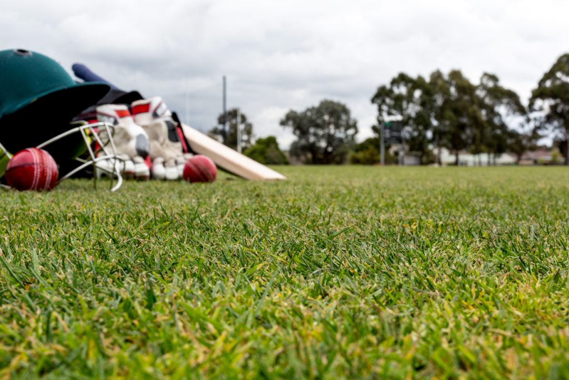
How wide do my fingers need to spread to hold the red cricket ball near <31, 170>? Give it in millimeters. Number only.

66

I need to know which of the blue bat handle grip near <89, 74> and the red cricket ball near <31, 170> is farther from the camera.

blue bat handle grip

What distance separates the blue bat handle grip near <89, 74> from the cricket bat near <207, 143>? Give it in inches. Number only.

12.3

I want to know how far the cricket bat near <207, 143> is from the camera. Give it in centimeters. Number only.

156.8

